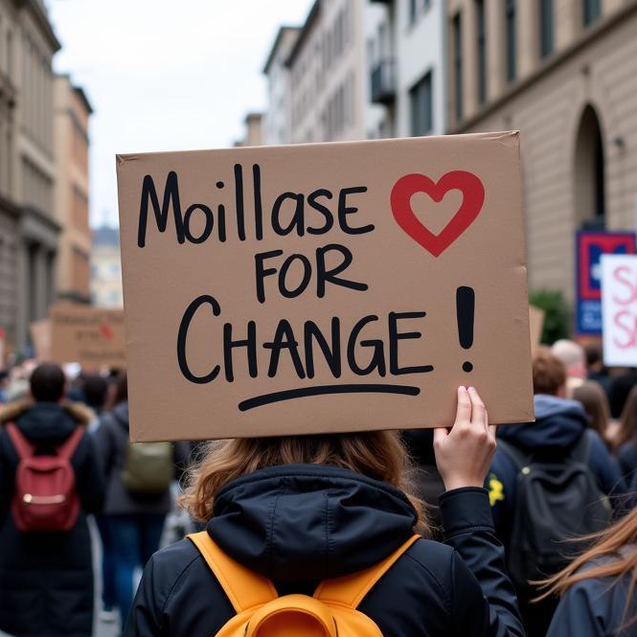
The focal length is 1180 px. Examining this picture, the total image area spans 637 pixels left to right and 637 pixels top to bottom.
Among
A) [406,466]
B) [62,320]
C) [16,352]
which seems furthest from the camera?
[16,352]

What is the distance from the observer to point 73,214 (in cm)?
7484

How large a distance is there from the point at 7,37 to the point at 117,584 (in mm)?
41638

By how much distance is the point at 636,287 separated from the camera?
8915 millimetres

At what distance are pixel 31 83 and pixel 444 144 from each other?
2059 inches

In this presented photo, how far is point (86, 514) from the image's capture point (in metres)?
6.28

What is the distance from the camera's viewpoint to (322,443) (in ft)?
8.09

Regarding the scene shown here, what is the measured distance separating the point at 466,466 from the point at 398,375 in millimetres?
235

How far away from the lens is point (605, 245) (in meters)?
12.3

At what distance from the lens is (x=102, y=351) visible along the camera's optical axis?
1362 cm

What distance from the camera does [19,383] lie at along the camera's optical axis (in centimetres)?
1397

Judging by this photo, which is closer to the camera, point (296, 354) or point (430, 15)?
point (296, 354)

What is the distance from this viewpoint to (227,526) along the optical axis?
2184mm

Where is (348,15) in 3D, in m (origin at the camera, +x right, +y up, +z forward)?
(1.20, 12.26, 47.64)

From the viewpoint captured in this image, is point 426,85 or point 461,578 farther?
point 426,85

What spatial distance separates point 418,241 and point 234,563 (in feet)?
2.51

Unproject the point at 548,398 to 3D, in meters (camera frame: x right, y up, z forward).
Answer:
(0.94, -0.32, 4.84)

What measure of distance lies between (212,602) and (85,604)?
4106 millimetres

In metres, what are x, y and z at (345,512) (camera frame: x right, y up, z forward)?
(0.05, -0.35, 2.16)

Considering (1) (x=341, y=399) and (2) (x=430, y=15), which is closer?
(1) (x=341, y=399)

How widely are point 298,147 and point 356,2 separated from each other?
44786mm

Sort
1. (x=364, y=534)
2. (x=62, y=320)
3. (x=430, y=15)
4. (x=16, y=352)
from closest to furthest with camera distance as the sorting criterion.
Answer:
(x=364, y=534)
(x=62, y=320)
(x=430, y=15)
(x=16, y=352)

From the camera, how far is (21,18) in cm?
4828
